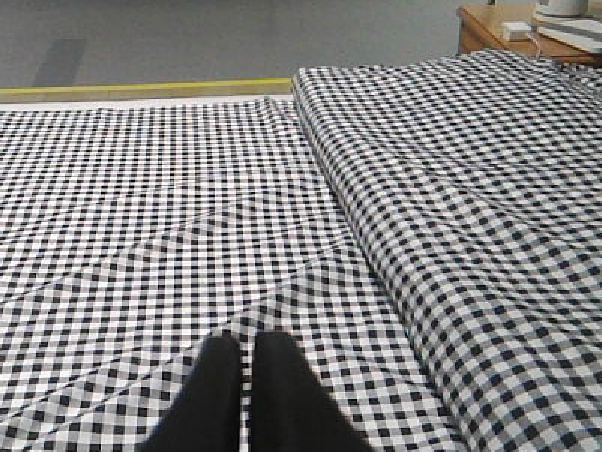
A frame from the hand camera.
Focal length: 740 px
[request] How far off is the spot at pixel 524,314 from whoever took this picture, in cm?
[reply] 72.3 centimetres
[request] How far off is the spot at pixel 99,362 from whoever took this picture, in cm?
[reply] 77.9 centimetres
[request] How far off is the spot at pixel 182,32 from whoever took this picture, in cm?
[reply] 366.5 centimetres
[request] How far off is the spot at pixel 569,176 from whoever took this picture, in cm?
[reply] 98.3 centimetres
